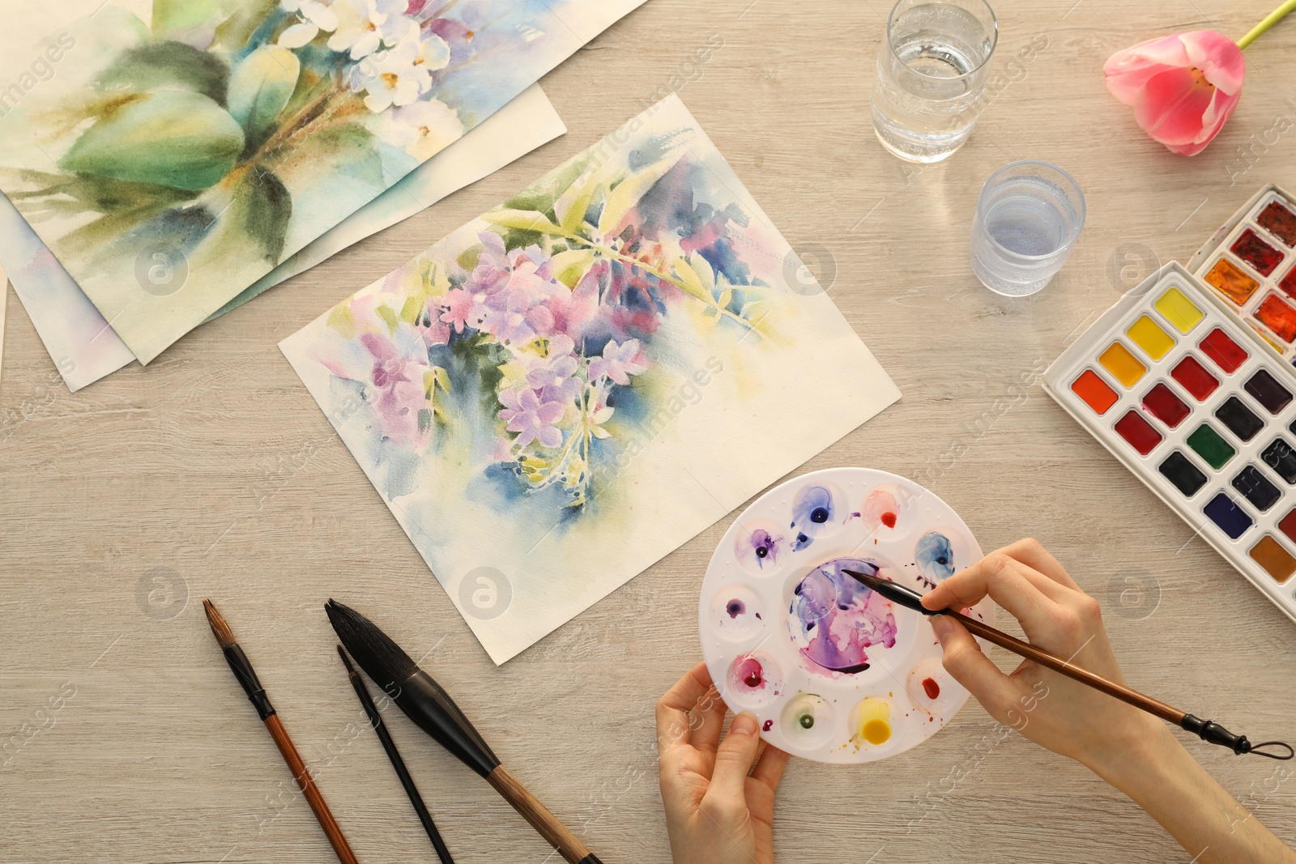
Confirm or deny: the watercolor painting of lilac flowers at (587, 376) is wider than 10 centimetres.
yes

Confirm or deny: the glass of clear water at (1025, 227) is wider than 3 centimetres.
yes

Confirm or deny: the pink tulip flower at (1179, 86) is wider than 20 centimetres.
no

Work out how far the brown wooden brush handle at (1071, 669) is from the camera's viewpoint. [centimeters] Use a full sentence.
The distance from the camera to the brown wooden brush handle at (1071, 669) comes out to 59.8 centimetres.

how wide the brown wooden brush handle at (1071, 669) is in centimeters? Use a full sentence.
Side to side, the width of the brown wooden brush handle at (1071, 669) is about 0.7 centimetres.

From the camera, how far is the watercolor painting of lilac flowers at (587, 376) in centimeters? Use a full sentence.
Looking through the camera, the watercolor painting of lilac flowers at (587, 376) is about 71.8 centimetres away.

